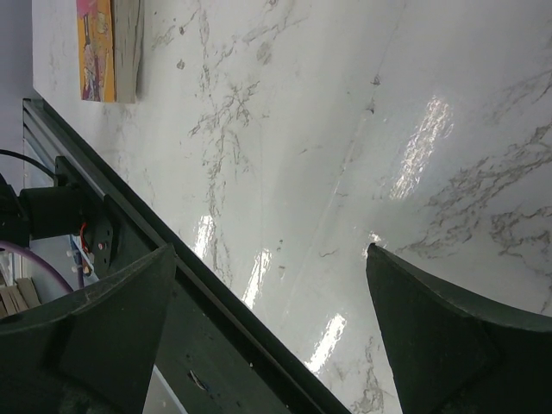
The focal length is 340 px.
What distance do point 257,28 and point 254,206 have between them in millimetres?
114

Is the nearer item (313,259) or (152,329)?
(152,329)

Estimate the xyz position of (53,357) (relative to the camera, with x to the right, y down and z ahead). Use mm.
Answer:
(-45, 30, 67)

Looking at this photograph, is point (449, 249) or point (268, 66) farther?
point (268, 66)

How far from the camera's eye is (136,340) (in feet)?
0.353

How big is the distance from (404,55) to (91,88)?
1.056 ft

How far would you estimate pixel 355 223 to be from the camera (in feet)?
0.591

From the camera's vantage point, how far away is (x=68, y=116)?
45.7cm

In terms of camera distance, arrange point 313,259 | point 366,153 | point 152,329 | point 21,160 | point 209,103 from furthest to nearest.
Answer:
point 21,160
point 209,103
point 313,259
point 366,153
point 152,329

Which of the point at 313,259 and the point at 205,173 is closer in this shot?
the point at 313,259

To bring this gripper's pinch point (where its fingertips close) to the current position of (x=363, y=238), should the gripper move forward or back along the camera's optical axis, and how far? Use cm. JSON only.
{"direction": "forward", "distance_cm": 2.9}

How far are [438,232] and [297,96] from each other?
107 millimetres

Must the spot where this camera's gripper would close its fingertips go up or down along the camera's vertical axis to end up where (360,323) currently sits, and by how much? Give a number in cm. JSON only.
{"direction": "down", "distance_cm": 4.3}

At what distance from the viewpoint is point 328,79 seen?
0.181 m

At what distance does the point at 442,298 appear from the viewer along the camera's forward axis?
0.286 ft

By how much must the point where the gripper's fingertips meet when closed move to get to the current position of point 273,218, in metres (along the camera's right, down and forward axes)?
(0.002, -0.014, 0.072)

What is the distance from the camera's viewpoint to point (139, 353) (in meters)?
0.109

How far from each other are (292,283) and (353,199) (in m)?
0.071

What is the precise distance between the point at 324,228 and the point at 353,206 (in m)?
0.023

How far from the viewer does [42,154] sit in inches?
22.03

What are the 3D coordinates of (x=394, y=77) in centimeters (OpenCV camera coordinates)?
(5.6, -6.1, 15.7)

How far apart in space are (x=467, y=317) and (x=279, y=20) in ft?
0.617

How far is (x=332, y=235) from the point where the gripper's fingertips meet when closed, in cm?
5.5

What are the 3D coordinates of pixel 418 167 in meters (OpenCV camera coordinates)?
(0.066, -0.018, 0.155)

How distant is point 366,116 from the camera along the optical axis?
0.168 meters

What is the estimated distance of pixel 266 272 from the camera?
23.2 centimetres

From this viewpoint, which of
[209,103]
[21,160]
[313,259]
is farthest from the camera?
[21,160]
